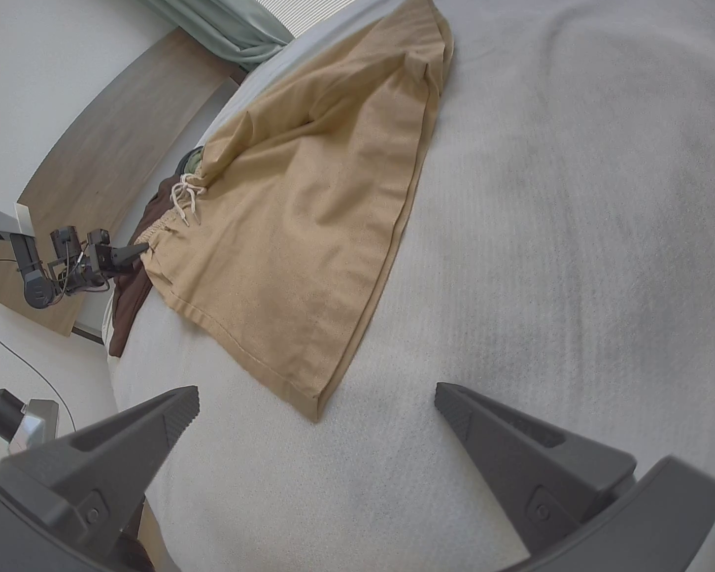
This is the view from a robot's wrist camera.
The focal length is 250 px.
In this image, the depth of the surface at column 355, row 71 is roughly 14.9 cm.
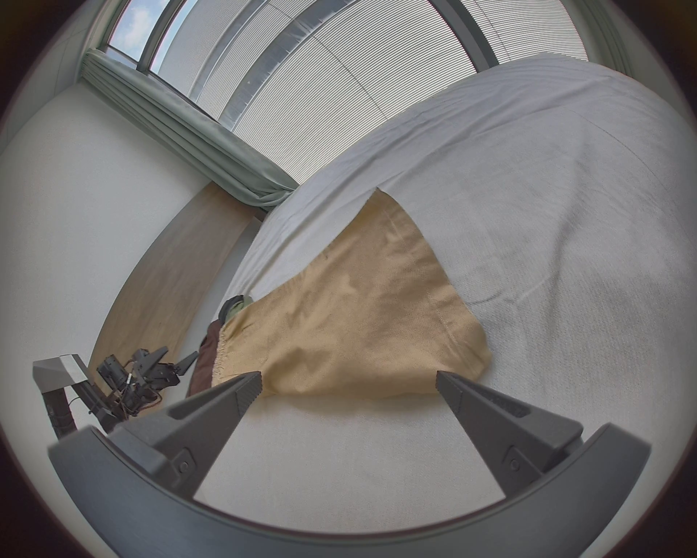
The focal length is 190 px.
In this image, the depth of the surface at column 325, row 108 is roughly 78.8 cm.
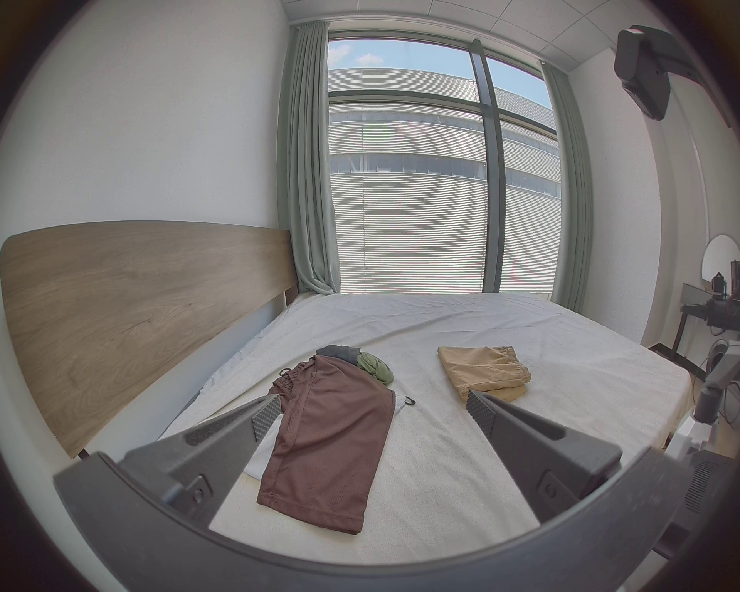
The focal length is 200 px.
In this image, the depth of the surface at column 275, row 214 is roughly 119.1 cm.
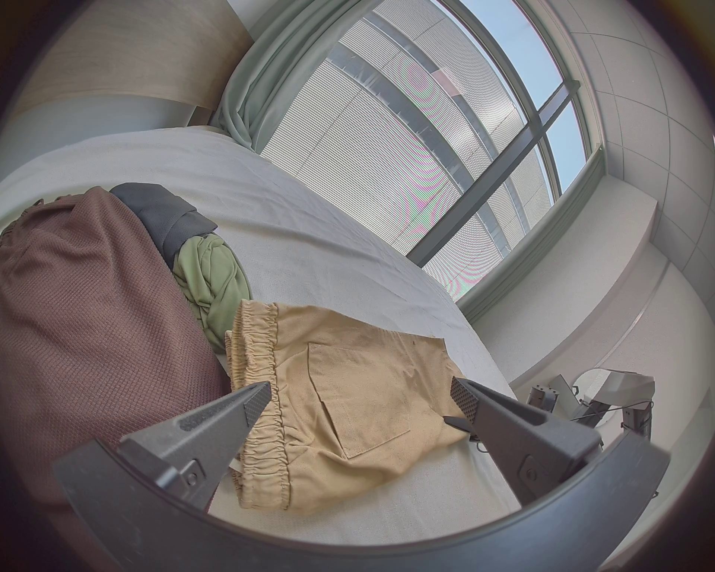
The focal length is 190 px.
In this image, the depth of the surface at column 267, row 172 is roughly 67.0 cm.
